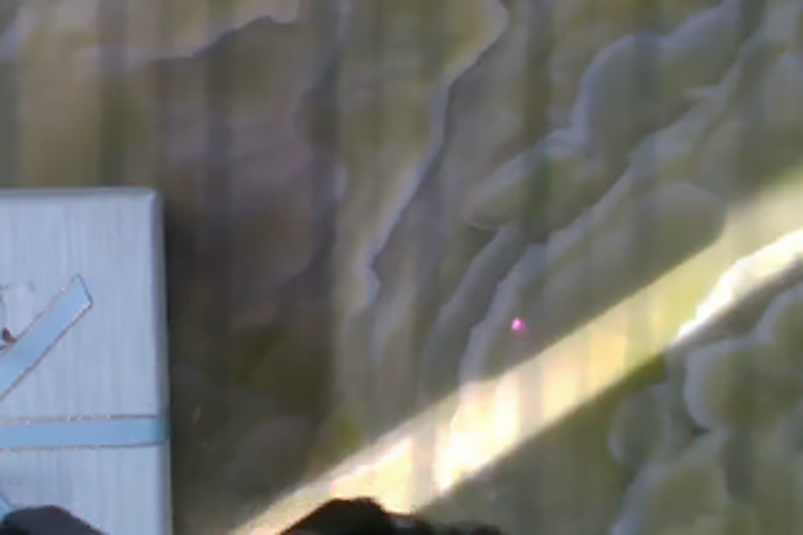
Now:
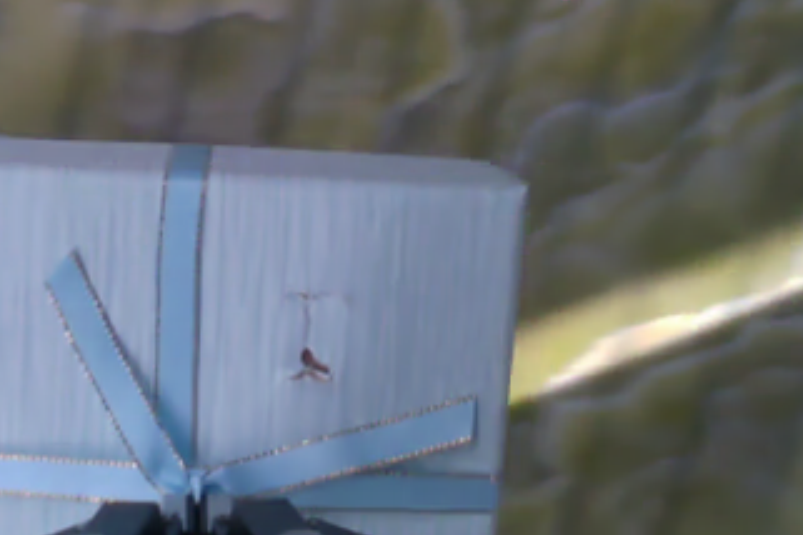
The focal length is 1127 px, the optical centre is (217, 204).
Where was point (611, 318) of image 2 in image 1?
[729, 250]
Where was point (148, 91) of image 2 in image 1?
[182, 118]
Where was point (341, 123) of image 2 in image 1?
[386, 109]
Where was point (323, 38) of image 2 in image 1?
[349, 26]
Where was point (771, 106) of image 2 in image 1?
out of view
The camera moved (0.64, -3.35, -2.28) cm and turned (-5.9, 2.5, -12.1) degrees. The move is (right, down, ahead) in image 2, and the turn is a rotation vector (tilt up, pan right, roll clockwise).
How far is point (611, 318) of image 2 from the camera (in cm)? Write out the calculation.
Match in image 1: (729, 250)
Lens distortion: small
With the camera's turn undone = (729, 250) rotated by (5.9, -2.5, 12.1) degrees = (661, 234)
Parallax in y = 234 - 318 = -84 px
Pixels from centre = 234 - 204 = 30 px
Depth = (focal length × move down - pixels from centre × move ahead) / parallax = (1127 × (-3.35) - 30 × (-2.28)) / (-84) = (-3775.45 - (-68.4)) / (-84) = -3707.05 / (-84) = 44.1 cm
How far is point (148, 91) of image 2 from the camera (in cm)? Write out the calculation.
Match in image 1: (182, 118)
Lens distortion: small
With the camera's turn undone = (182, 118) rotated by (5.9, -2.5, 12.1) degrees = (164, -10)
Parallax in y = -10 - 91 = -101 px
Pixels from centre = -10 - 204 = -214 px
Depth = (focal length × move down - pixels from centre × move ahead) / parallax = (1127 × (-3.35) - (-214) × (-2.28)) / (-101) = (-3775.45 - 487.92) / (-101) = -4263.37 / (-101) = 42.2 cm
